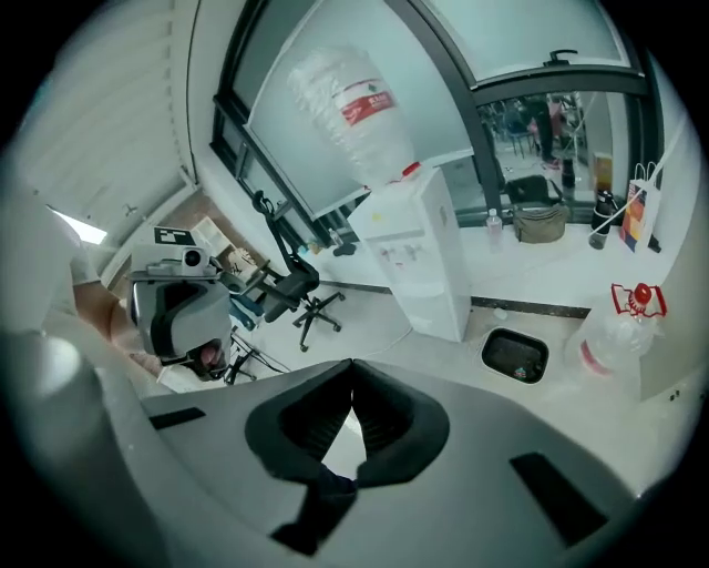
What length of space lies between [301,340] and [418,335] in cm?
102.1

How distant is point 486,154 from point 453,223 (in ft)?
1.322

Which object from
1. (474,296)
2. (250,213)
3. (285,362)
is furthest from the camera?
(250,213)

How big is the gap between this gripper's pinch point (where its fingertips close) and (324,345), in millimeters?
1418

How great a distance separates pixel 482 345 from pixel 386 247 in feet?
2.529

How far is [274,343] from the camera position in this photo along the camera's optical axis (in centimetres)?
180.4

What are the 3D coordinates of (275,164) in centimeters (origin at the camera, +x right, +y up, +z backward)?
(-80.3, 117.4, -139.8)

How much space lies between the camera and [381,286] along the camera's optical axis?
1412mm

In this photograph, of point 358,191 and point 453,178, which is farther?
point 358,191

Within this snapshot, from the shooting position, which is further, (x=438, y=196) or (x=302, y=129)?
(x=302, y=129)

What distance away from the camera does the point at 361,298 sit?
1567 mm

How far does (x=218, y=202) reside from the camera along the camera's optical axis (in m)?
2.275

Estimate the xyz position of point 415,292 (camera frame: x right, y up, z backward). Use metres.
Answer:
(0.272, -0.052, -0.712)

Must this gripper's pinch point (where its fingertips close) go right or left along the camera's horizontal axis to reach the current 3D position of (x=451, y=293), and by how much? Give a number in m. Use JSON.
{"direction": "right", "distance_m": 0.383}

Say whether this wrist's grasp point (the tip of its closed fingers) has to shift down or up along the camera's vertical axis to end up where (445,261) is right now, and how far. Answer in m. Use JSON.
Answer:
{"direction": "up", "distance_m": 0.119}

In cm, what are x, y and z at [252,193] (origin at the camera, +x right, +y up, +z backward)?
(-147.8, 125.6, -202.6)

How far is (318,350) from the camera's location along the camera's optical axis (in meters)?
1.390

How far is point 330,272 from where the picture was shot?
179.5cm

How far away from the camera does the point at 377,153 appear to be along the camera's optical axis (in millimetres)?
409

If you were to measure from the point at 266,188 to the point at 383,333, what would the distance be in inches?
83.76

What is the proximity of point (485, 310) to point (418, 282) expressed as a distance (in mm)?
610

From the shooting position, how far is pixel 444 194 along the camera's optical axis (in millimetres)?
514

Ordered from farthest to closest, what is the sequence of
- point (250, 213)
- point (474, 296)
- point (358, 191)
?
point (250, 213)
point (358, 191)
point (474, 296)

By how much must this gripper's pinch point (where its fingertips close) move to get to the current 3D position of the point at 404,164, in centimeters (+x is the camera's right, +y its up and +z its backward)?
(16.2, 40.9, -33.5)

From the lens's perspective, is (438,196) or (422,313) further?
(422,313)

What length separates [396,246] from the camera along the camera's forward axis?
56.7 centimetres

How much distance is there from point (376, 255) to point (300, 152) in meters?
1.223
